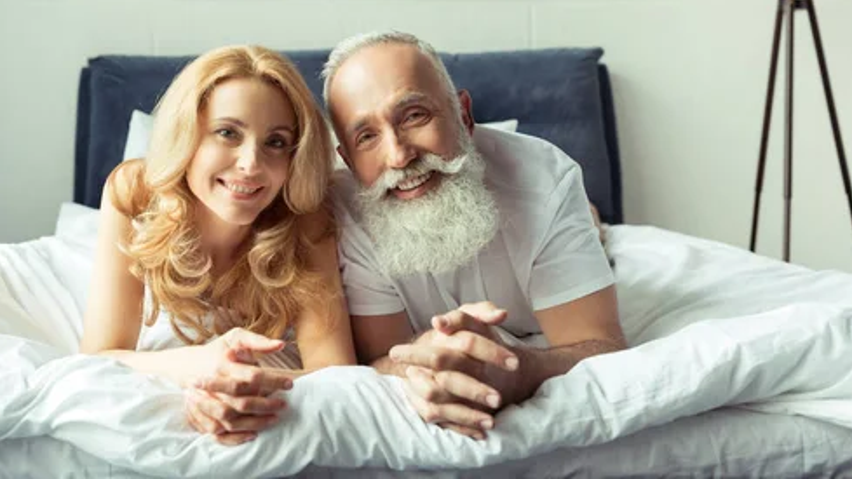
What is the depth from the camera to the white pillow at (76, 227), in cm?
283.2
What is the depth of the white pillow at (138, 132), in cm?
303.2
